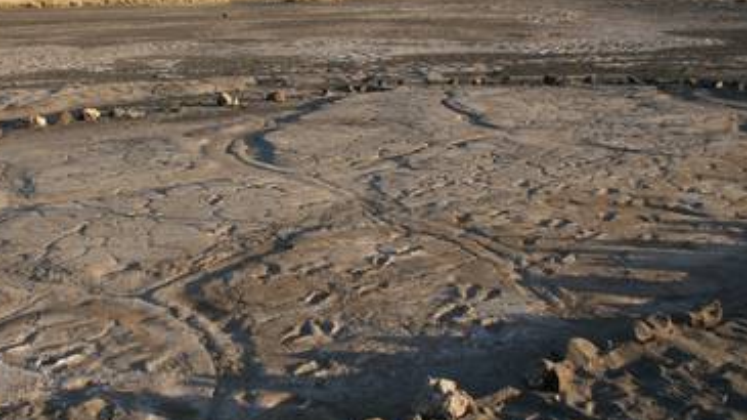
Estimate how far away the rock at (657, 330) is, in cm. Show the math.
Edges: (632, 335), (675, 324)
Actual span ≈ 21.1 cm
Span in the image = √((675 − 632)² + (335 − 324)²) = 44 px
Focal length ≈ 1020 px
Depth = focal length × actual span ÷ span in the image = 1020 × 21.1 ÷ 44 = 489.1 cm
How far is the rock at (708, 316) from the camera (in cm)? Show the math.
Edges: (689, 323), (724, 310)
Actual span ≈ 18.2 cm
Span in the image = √((724 − 689)² + (323 − 310)²) = 37 px
Depth = focal length × actual span ÷ span in the image = 1020 × 18.2 ÷ 37 = 501.7 cm
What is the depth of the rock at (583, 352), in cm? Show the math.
Edges: (565, 354), (600, 354)
Actual span ≈ 15.9 cm
Span in the image = 600 − 565 = 35 px
Depth = focal length × actual span ÷ span in the image = 1020 × 15.9 ÷ 35 = 463.4 cm
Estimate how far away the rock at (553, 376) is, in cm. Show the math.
Edges: (535, 383), (574, 383)
Actual span ≈ 16.3 cm
Span in the image = 574 − 535 = 39 px
Depth = focal length × actual span ÷ span in the image = 1020 × 16.3 ÷ 39 = 426.3 cm
